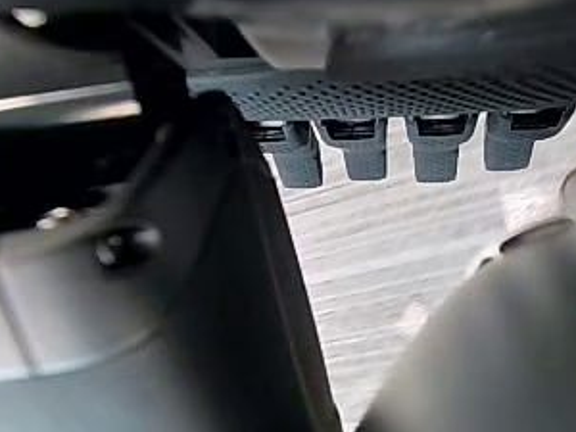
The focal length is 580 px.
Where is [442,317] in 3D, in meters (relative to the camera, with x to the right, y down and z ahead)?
(0.028, 0.018, 0.100)

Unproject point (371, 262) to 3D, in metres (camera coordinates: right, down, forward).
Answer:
(0.098, 0.054, 0.673)

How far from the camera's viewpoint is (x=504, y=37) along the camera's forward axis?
59 mm

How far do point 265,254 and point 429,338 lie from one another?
0.150 ft

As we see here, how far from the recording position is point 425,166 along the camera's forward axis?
159mm

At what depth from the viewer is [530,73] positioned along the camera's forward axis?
0.073 m

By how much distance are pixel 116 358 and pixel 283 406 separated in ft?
0.062

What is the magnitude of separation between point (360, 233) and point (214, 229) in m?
0.624

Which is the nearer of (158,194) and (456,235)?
(158,194)

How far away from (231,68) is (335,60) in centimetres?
1.2

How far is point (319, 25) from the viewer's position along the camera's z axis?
0.058 m

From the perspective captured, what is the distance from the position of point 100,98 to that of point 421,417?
54mm

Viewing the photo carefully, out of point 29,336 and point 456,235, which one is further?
point 456,235

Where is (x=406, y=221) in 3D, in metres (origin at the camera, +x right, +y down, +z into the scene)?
(0.133, 0.006, 0.643)

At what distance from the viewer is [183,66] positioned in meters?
0.066

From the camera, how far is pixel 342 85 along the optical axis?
0.078m

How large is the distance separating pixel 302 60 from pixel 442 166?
10.0 centimetres

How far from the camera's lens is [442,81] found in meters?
0.077

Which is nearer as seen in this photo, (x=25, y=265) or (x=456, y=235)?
(x=25, y=265)

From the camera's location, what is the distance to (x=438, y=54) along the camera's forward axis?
0.215 ft

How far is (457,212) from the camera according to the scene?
0.611 m
